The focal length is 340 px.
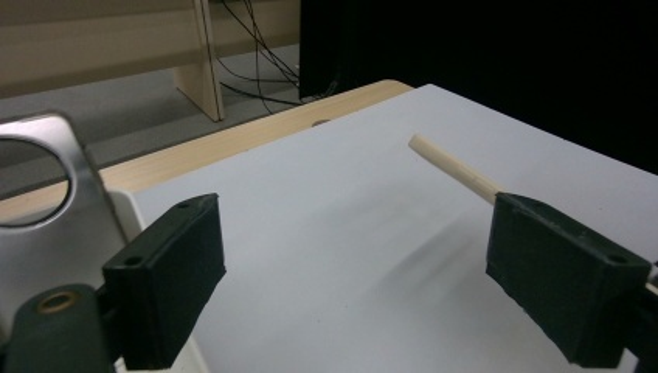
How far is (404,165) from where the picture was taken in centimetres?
43.1

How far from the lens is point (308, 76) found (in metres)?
1.575

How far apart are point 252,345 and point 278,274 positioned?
65 millimetres

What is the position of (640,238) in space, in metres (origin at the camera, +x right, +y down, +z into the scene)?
(0.328, 0.055, 0.350)

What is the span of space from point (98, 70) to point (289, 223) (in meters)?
1.417

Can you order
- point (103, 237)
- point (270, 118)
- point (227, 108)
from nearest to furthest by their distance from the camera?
point (103, 237) → point (270, 118) → point (227, 108)

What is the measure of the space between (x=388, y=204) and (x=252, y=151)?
19.0cm

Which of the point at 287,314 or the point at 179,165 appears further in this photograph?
the point at 179,165

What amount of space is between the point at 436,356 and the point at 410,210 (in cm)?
15.8

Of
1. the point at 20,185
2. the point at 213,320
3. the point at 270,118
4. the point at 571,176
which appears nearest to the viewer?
the point at 213,320

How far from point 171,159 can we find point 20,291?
0.900ft

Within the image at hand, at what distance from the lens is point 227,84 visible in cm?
208.0

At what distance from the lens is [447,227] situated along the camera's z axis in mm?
349

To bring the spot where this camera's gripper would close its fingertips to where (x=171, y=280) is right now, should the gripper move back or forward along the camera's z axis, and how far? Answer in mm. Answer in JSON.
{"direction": "back", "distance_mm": 42}

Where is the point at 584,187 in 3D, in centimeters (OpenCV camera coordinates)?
(32.0, 0.1, 41.5)

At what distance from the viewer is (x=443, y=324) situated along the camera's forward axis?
10.40 inches

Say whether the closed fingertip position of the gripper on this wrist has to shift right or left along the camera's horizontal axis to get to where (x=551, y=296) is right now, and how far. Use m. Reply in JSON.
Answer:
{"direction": "right", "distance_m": 0.040}

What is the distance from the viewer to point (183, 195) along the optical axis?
364 millimetres

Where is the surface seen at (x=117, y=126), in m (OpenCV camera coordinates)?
(-1.066, -0.302, 1.694)

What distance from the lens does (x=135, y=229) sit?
0.224 metres

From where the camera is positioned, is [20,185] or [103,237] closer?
[103,237]

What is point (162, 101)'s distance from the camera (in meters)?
1.926

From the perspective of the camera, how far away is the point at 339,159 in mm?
434

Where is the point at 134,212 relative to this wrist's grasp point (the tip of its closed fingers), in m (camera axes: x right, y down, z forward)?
(-0.135, 0.010, 0.103)

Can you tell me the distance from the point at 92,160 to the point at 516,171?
0.452 meters

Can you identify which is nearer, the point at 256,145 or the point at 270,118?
the point at 256,145

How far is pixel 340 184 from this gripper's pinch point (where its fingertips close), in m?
0.283
